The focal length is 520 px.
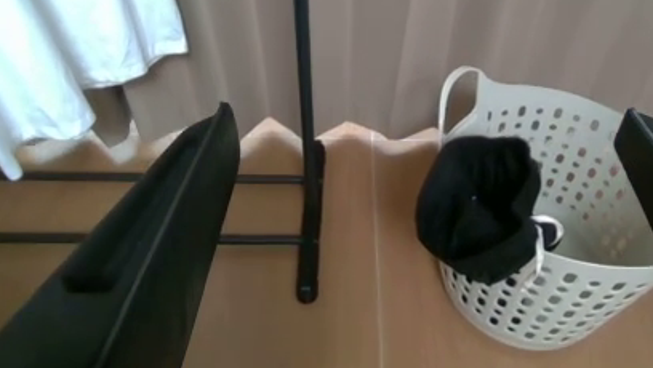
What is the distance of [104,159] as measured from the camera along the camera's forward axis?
1268mm

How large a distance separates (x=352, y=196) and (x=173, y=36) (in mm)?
490

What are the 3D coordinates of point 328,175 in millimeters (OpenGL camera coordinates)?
(10, 22, -1218)

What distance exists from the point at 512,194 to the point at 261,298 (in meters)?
0.524

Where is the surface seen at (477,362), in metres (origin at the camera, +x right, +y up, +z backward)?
(0.267, -0.313, -0.911)

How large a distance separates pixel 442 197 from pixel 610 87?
2.218ft

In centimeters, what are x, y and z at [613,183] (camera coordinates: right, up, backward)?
(54.1, 0.0, -92.7)

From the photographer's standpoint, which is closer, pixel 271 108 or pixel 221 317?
pixel 221 317

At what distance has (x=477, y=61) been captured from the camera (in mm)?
1067

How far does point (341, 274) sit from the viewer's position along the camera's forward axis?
40.91 inches

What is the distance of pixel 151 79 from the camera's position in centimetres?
112.8

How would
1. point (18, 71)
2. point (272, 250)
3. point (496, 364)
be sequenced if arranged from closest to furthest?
1. point (18, 71)
2. point (496, 364)
3. point (272, 250)

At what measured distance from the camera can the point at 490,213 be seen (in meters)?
0.701

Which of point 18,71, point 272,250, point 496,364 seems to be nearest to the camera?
point 18,71

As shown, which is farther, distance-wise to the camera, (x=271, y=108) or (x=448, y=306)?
(x=271, y=108)

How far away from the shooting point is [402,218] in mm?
1128

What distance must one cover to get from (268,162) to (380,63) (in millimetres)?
356

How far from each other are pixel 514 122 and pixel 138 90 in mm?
771

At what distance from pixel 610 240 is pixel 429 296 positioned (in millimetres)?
367

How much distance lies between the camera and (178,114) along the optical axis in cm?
123.2

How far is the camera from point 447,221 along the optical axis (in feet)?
2.356

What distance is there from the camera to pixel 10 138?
0.810 metres

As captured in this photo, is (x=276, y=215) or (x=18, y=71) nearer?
(x=18, y=71)
